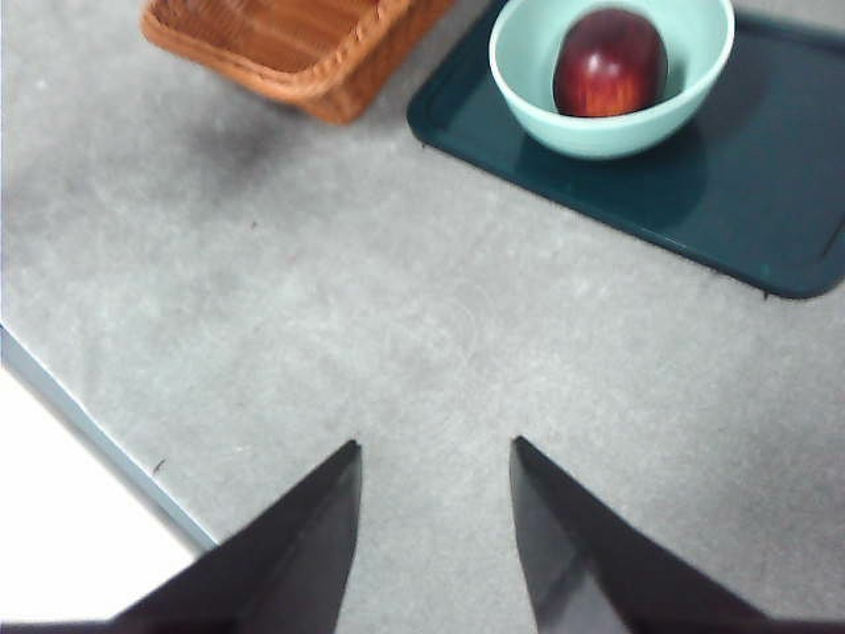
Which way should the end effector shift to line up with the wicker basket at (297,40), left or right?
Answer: left
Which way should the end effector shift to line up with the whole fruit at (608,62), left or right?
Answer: right
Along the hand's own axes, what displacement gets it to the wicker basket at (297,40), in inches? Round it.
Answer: 4 inches left, 4 inches up, 15 inches forward
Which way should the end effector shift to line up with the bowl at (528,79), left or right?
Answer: right
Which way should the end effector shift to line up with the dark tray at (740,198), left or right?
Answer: right
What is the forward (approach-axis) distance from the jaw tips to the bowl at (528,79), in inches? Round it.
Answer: 10 inches
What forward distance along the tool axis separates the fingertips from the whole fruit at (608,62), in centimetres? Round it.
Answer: 22 centimetres
